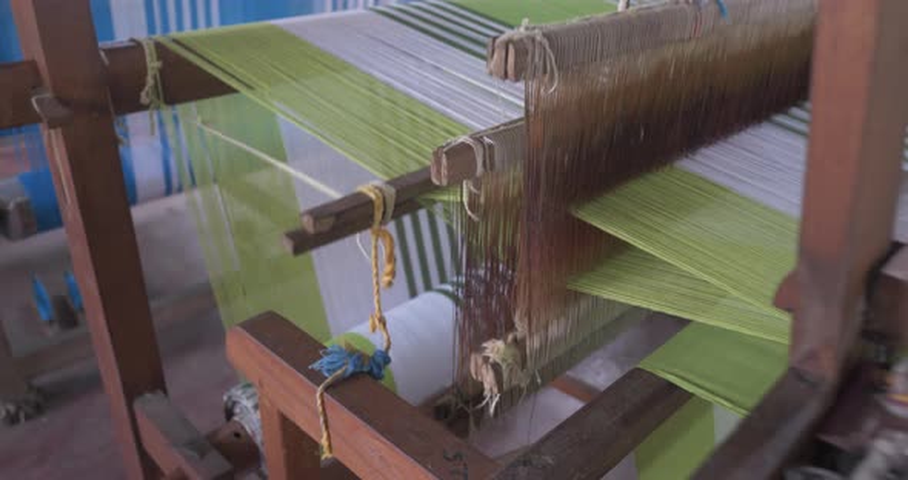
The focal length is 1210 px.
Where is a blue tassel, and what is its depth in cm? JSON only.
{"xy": [351, 362], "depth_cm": 145.5}
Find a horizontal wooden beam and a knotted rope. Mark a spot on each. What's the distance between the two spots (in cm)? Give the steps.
Horizontal wooden beam: at (356, 213), depth: about 151.2 cm
Knotted rope: at (347, 356), depth: about 145.7 cm
Offset in the image plane: about 17.3 cm
Depth offset = 151.2 - 145.7 = 5.5 cm
Straight-line distance = sqrt(offset in the image plane^2 + depth offset^2) = sqrt(17.3^2 + 5.5^2) = 18.2 cm
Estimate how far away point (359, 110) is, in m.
1.96
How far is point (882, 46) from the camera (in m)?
1.06
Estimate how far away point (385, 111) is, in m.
1.95
